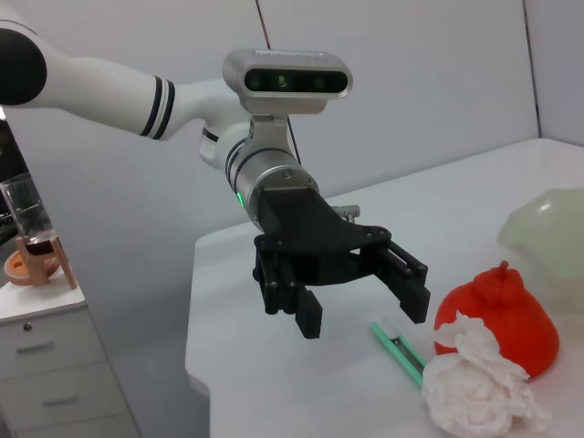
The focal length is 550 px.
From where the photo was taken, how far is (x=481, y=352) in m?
0.35

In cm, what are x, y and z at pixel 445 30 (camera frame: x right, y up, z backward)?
(22.8, 29.3, -86.1)

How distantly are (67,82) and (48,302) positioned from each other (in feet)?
3.66

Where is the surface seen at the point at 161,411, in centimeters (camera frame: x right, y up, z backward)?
(-24.5, -34.3, -99.6)

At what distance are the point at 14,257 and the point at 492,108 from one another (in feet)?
4.32

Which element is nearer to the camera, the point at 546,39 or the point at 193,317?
the point at 193,317

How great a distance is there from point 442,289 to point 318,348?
0.14 m

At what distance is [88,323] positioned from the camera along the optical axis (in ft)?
4.54

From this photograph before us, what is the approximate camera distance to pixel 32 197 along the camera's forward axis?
1444 millimetres

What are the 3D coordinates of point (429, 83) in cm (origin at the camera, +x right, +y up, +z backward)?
(20.9, 21.8, -88.3)

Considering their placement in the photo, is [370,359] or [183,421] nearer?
[370,359]

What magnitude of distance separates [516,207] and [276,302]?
462 mm

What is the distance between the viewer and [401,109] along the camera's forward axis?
2.925 ft

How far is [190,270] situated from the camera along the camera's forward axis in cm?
91.8

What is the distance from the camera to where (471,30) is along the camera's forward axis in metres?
0.86

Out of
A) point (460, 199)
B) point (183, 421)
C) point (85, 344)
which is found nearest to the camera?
point (460, 199)

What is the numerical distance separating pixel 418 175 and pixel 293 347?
1.599 ft

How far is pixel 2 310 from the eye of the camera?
1.42 m

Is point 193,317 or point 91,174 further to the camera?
point 91,174

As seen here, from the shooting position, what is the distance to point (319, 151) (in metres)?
0.90

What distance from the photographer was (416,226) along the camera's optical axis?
0.70m

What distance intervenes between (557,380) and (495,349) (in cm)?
6.0

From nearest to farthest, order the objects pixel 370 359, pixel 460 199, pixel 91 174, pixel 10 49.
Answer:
1. pixel 10 49
2. pixel 370 359
3. pixel 460 199
4. pixel 91 174
